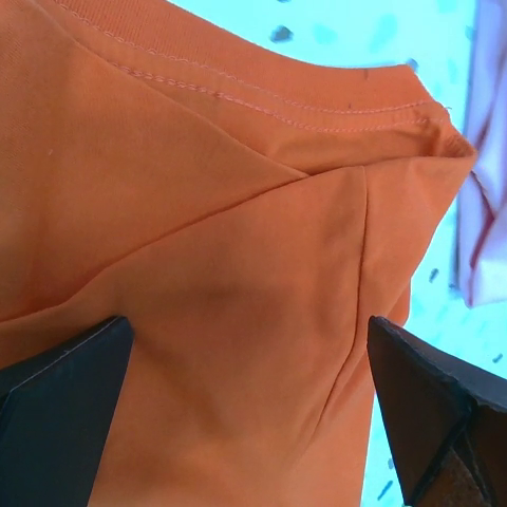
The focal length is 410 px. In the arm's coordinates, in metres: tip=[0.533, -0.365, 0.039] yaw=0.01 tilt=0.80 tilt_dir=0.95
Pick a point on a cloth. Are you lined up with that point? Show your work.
Cloth: at (136, 164)
Where the gripper would land if lowered vertically: (231, 315)
Error right in the image ~ -0.032 m
Error up in the image ~ 0.056 m
Image right, in the arm's axes = (cos(yaw), sin(yaw)) = (cos(0.01), sin(0.01)) = (1.000, 0.010)
Image up, in the arm's axes = (-sin(yaw), cos(yaw)) = (-0.010, 1.000)
Move = error right * image right + error up * image up = -0.032 * (1.000, 0.010) + 0.056 * (-0.010, 1.000) = (-0.033, 0.056) m
Goal = tip + move = (0.533, -0.365) + (-0.033, 0.056) = (0.500, -0.309) m
Length of the move = sqrt((-0.033)**2 + 0.056**2) = 0.065 m
Lined up (within 0.02 m)? 0.065 >= 0.02, so no
